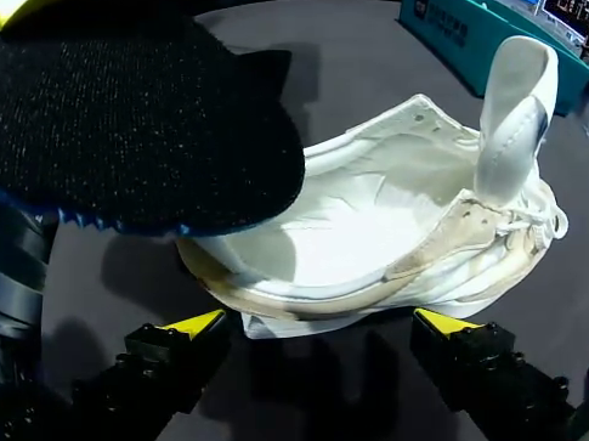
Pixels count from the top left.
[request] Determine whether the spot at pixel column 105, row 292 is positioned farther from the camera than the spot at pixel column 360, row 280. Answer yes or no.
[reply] yes
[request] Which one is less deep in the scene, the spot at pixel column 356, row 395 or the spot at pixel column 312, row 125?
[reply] the spot at pixel column 356, row 395
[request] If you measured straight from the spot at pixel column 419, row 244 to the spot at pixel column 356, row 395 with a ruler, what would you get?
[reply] 0.124 m
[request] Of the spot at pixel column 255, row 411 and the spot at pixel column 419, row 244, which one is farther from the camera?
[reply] the spot at pixel column 255, row 411
